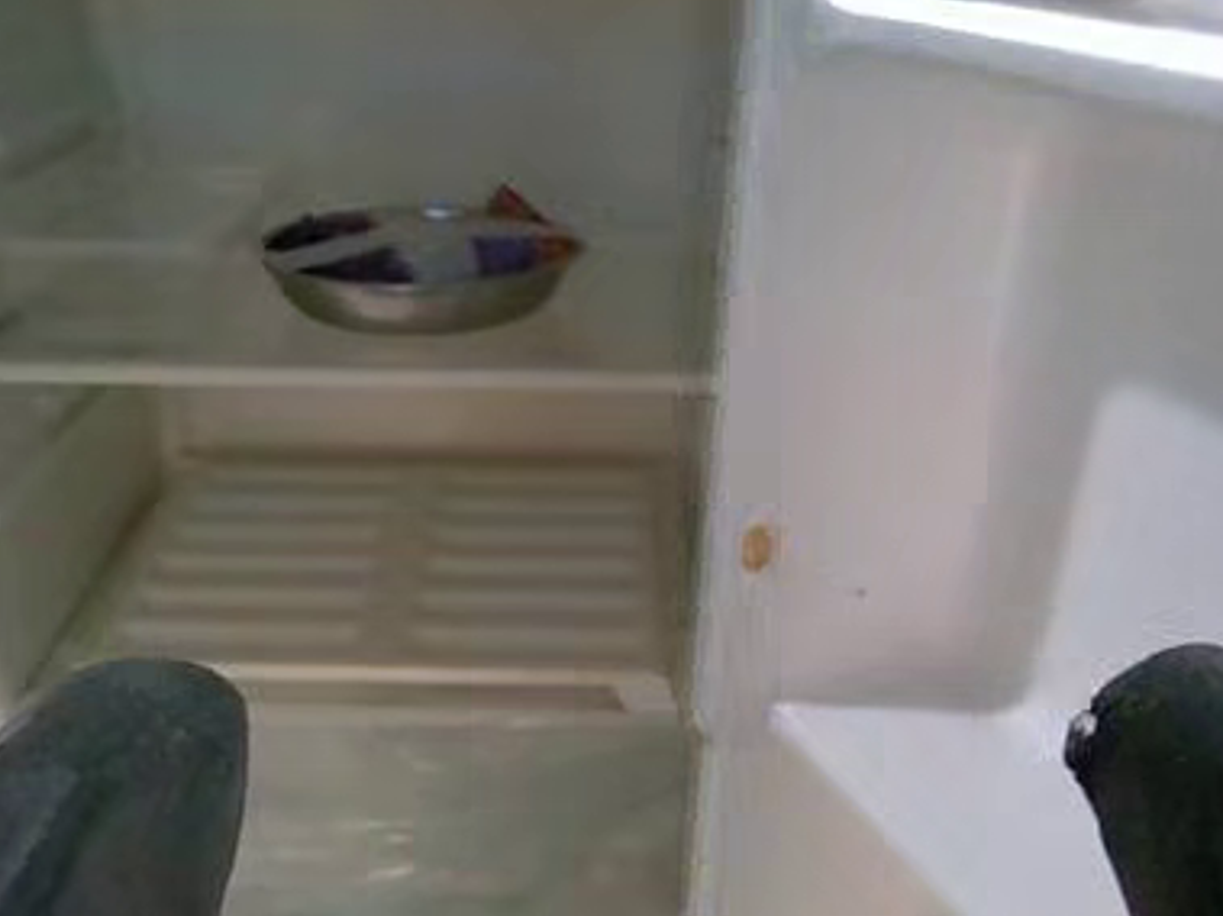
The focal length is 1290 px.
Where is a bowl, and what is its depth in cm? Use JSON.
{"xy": [417, 262], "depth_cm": 60.6}
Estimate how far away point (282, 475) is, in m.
0.820
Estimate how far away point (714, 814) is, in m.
0.424
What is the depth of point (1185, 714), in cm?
8.8
